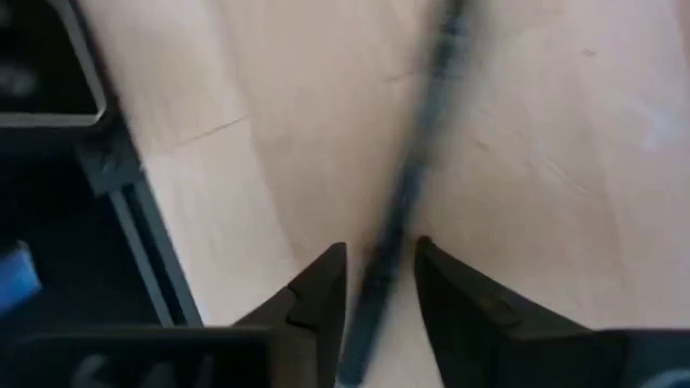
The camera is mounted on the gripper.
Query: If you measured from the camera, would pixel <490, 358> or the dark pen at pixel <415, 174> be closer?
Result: Pixel <490, 358> is nearer.
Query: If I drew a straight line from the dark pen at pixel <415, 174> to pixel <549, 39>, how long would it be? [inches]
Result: approx 1.9 inches
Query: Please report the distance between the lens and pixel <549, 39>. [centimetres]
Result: I'd say 8.7 centimetres.
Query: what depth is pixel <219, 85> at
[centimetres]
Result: That's 12.0 centimetres.
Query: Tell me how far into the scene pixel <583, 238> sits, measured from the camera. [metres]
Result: Roughly 0.093 metres.
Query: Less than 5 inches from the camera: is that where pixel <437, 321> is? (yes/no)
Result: Yes.
